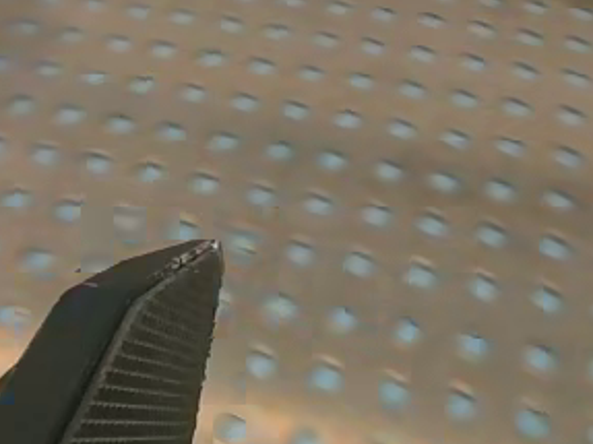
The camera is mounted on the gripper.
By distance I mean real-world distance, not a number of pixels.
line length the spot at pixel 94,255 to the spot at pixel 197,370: 13 centimetres
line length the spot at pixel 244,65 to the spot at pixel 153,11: 4 centimetres
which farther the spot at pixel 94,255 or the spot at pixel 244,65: The spot at pixel 244,65
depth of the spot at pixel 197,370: 10 centimetres
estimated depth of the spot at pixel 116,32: 27 centimetres
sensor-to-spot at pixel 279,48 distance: 26 centimetres
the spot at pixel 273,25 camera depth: 27 centimetres
